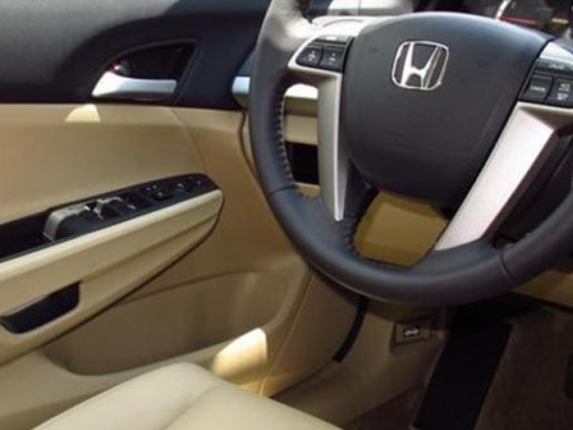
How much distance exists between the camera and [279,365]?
5.52 ft

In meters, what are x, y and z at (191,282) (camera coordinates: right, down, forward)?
(-0.17, 0.12, 1.60)

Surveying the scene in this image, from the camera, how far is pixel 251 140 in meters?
1.14

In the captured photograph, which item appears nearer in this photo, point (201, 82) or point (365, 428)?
point (201, 82)

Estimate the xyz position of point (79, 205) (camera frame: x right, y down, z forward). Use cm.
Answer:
(-33, -2, 140)

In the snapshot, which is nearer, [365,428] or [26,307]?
[26,307]

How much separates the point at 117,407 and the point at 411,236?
59cm

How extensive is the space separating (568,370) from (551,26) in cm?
74

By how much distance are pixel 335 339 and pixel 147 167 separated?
56 centimetres

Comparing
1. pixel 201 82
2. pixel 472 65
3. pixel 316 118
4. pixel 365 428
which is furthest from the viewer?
pixel 365 428

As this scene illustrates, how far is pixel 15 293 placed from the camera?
1303mm

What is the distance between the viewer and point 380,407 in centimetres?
187

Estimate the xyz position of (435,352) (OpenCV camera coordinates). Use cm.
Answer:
(31, 29, 192)

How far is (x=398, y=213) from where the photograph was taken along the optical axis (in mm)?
1422

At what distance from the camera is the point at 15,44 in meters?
1.31

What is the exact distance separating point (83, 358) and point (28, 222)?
26cm

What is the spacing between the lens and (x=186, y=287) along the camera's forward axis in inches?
62.9

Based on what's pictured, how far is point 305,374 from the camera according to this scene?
1.77 metres

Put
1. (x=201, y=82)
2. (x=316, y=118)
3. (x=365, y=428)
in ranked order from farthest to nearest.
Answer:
(x=365, y=428)
(x=201, y=82)
(x=316, y=118)

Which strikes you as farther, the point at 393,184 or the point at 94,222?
the point at 94,222

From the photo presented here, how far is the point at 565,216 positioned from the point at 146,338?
0.85 m

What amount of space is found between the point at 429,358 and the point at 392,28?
1.00m

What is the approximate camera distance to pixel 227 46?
153 cm
